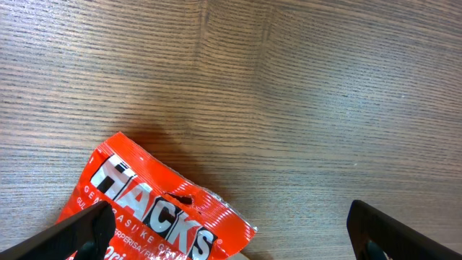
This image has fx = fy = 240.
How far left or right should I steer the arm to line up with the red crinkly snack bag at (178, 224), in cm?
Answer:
left by 3.0cm
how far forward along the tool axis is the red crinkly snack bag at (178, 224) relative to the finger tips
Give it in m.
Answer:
0.030m
